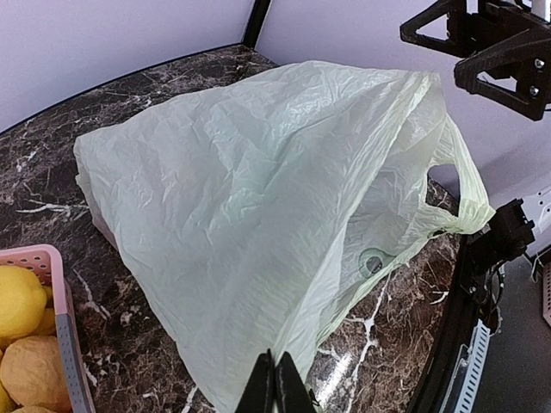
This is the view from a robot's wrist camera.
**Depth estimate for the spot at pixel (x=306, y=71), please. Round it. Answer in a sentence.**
Relative to the camera, the spot at pixel (x=306, y=71) sits at a depth of 0.19 m.

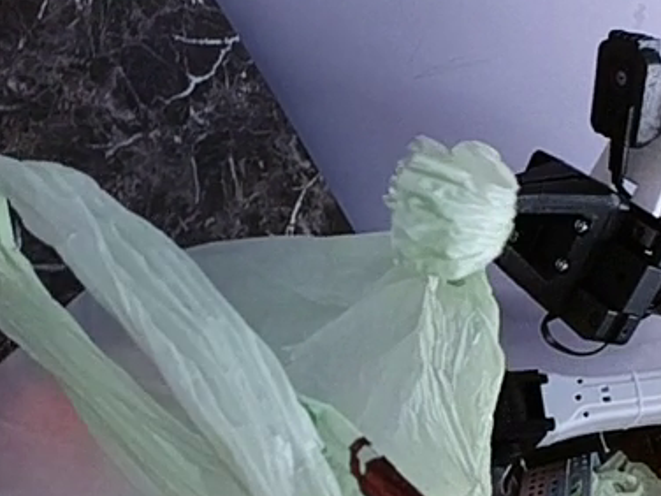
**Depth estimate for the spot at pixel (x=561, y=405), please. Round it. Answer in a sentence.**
Relative to the camera, the spot at pixel (x=561, y=405) sits at a depth of 0.53 m.

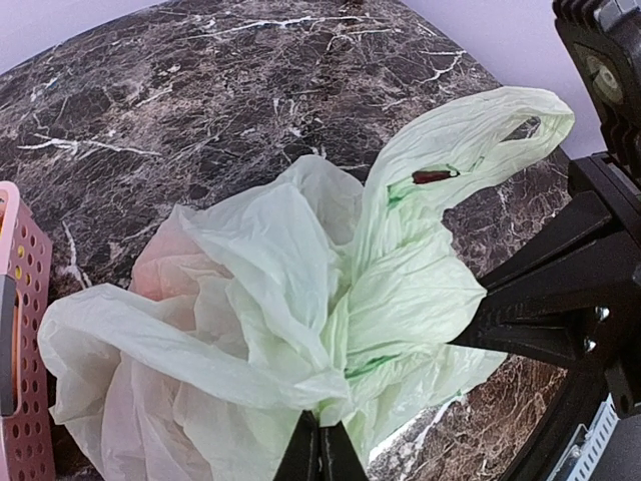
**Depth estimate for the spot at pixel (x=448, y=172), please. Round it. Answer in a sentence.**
Relative to the camera, the spot at pixel (x=448, y=172) sits at a depth of 0.12 m.

